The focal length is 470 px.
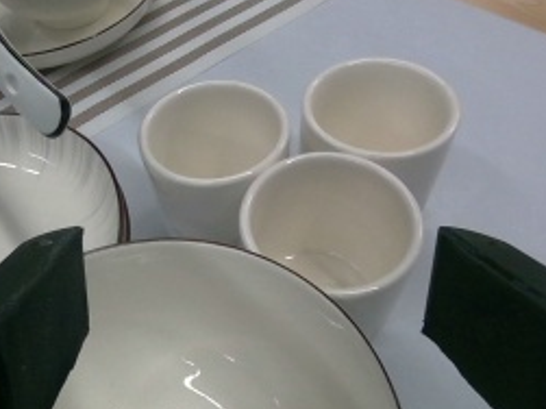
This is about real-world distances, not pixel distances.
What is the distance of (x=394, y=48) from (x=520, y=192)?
13.6 cm

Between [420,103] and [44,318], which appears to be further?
[420,103]

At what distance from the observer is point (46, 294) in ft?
0.233

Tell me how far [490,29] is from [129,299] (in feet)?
1.062

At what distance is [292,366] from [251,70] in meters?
0.236

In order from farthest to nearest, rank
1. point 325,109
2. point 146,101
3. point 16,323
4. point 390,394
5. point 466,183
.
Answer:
1. point 146,101
2. point 466,183
3. point 325,109
4. point 390,394
5. point 16,323

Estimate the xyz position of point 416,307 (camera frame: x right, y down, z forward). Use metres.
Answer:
(0.065, 0.047, 0.223)

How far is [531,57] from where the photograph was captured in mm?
333

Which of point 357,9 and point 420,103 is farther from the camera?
point 357,9

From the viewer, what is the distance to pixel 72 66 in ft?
1.107

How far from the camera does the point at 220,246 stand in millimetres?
144

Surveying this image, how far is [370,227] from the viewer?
19.4 cm

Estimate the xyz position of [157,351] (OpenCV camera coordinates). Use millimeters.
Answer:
(-39, 49, 154)

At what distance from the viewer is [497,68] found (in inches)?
12.86

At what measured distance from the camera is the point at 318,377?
0.134 metres

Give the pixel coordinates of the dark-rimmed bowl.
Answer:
(214,401)

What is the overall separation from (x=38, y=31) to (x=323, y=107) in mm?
260

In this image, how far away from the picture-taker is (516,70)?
12.80 inches
